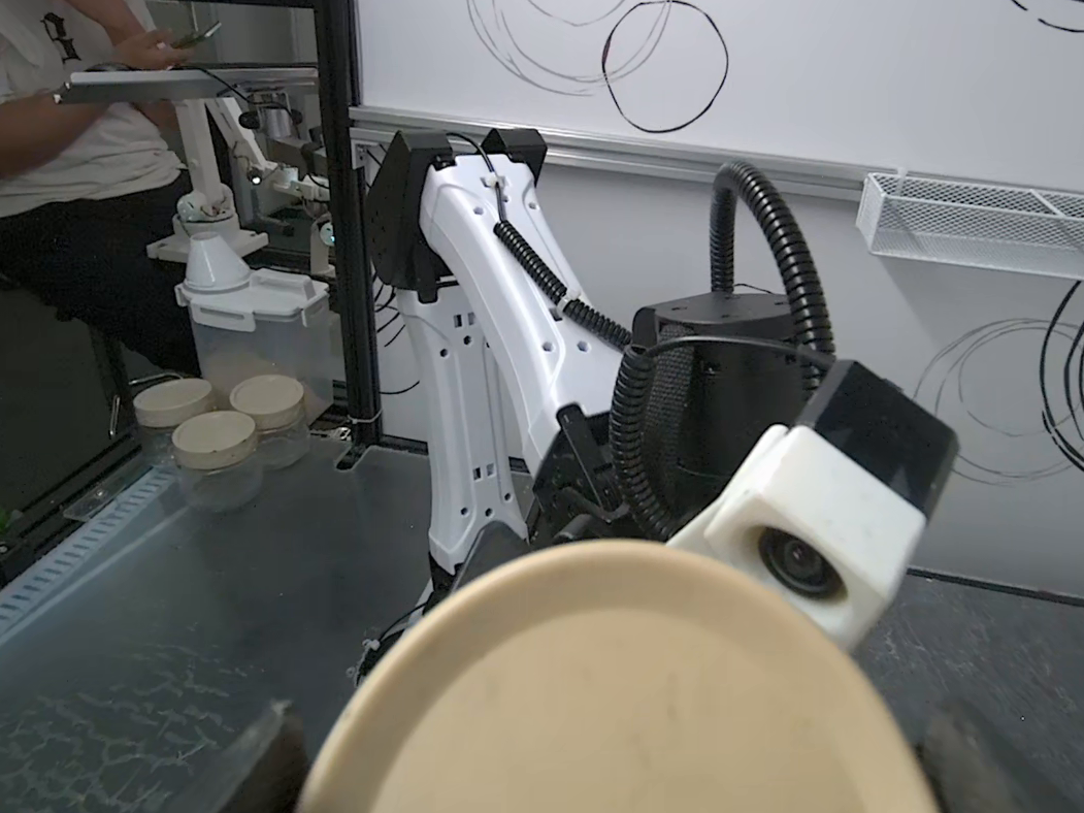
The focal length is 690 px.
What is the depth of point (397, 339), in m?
0.857
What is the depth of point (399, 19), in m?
0.706
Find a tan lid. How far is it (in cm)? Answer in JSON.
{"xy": [605, 776], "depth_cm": 8.7}
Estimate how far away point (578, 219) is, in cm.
75.3
